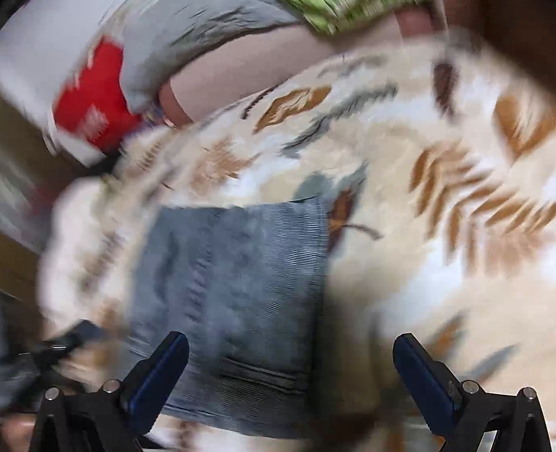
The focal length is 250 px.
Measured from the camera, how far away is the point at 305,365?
13.3 cm

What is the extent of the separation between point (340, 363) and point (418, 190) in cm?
13.1

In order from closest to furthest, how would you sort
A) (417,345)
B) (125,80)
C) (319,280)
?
1. (417,345)
2. (319,280)
3. (125,80)

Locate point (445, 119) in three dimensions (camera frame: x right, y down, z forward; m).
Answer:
(0.169, -0.118, 0.195)

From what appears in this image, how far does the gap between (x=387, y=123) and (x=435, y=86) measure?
0.372ft

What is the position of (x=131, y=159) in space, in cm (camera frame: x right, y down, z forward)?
(-48.2, -23.4, 69.8)

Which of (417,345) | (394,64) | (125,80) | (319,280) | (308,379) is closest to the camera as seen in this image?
(417,345)

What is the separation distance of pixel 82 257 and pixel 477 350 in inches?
29.78

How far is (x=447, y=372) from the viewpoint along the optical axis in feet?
0.201

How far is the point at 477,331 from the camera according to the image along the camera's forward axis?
96 mm

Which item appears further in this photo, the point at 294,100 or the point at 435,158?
the point at 294,100

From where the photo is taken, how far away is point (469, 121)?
0.181m

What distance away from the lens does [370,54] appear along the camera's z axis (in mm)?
369

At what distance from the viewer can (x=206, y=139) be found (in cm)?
46.0

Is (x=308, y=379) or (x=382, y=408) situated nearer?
(x=382, y=408)

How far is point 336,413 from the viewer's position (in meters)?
0.111

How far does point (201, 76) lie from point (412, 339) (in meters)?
0.670

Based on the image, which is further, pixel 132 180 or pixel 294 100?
pixel 132 180

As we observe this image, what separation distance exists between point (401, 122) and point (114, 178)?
780 mm

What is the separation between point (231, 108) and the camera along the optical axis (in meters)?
0.508

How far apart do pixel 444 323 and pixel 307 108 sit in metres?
0.323

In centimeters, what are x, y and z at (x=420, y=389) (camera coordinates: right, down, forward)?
(5.3, 5.9, 6.6)

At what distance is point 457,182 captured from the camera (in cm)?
15.1
